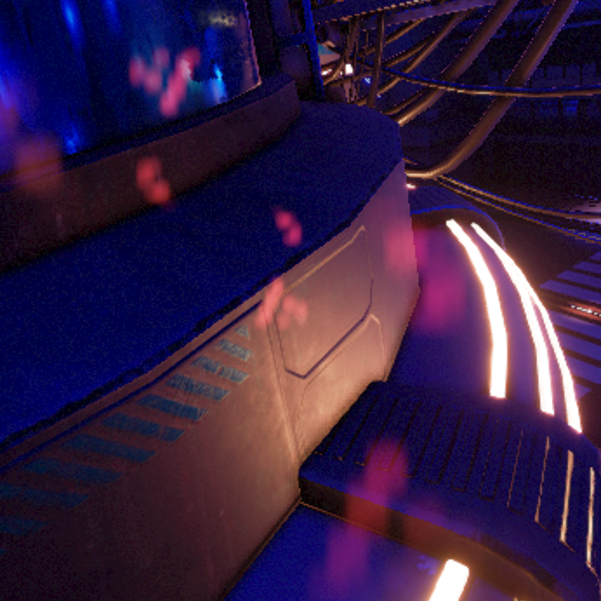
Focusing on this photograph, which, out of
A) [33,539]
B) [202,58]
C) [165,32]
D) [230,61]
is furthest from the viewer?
[230,61]

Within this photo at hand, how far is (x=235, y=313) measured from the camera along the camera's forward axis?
1.34 meters

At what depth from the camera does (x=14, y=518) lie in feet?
3.35

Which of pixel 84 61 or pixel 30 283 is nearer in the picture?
pixel 30 283

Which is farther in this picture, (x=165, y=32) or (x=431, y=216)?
(x=431, y=216)

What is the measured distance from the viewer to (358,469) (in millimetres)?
1628

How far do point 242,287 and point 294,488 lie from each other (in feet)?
2.01

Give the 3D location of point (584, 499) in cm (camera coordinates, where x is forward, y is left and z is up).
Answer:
(159, -69, -47)

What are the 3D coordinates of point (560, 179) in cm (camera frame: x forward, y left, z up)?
(3123, -1376, 675)

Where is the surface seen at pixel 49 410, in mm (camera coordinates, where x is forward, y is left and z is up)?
(1039, 475, -202)

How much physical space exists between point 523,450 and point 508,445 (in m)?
0.04

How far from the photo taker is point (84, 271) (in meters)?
1.40

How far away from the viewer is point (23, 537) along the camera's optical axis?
41.0 inches

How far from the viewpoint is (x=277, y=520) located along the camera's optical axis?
1.60 metres

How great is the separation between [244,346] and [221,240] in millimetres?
356

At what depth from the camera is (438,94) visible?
23.0 ft

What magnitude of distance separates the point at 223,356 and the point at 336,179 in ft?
3.23

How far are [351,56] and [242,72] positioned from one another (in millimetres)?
5692

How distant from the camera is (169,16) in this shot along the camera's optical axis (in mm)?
1969

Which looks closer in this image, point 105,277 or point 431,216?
point 105,277

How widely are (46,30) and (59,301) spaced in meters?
0.91

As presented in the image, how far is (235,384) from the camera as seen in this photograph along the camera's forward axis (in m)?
1.38

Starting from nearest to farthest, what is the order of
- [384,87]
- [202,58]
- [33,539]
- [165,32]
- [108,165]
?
[33,539], [108,165], [165,32], [202,58], [384,87]
